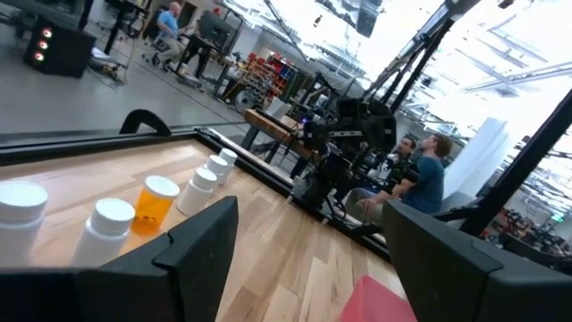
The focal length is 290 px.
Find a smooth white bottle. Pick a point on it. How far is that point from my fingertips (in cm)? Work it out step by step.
Where the fingertips would meet: at (314, 213), depth ≈ 11.0 cm
Smooth white bottle: at (197, 192), depth ≈ 44.9 cm
Forward = object depth - fingertip depth = 44.9 - 11.0 = 33.9 cm
Right of the fingertips ≈ -15.0 cm
Down from the fingertips ≈ 2.7 cm
Straight-line distance = √(forward² + right² + down²) = √(33.9² + (-15.0)² + 2.7²) = 37.2 cm
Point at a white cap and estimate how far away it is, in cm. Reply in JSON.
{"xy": [22, 195], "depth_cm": 23.2}
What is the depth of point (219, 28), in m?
4.70
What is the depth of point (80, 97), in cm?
274.0
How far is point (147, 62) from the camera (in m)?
4.68
